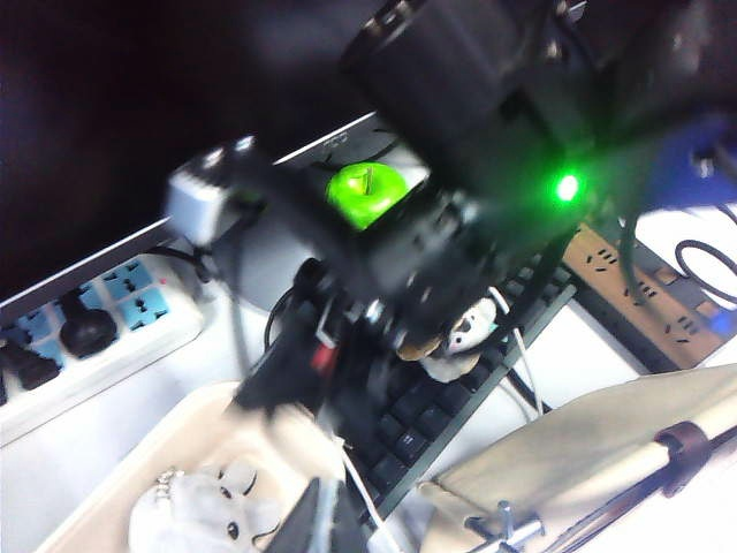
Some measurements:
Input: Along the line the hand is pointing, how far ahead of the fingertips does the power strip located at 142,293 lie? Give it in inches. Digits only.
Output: 12.3
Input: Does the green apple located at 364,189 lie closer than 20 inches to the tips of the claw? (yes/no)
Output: yes
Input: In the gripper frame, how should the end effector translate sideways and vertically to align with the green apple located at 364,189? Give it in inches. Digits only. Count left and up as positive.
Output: (0.2, -2.8)
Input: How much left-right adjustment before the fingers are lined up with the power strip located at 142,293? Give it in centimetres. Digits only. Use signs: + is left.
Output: 19.2
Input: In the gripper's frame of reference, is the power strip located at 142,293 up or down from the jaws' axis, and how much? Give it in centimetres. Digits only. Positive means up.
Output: -14.6
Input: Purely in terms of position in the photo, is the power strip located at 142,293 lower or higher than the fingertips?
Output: higher
